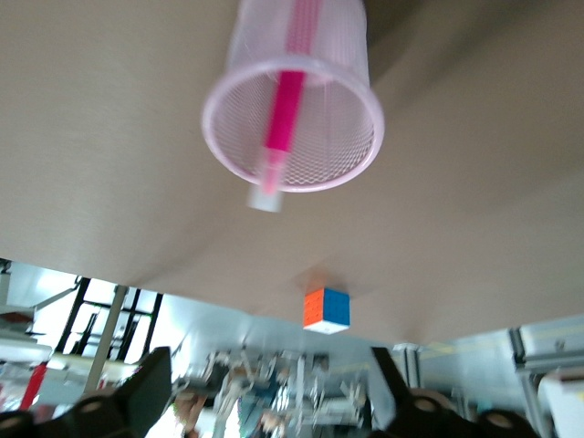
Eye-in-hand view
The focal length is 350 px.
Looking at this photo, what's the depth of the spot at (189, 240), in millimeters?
476 millimeters
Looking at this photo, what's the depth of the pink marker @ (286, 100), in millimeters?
193 millimeters
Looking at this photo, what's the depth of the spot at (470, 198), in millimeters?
369 millimeters
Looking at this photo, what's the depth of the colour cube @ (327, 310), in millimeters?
582 millimeters
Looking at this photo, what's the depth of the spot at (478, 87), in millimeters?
252 millimeters
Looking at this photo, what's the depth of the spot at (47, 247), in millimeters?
513 millimeters
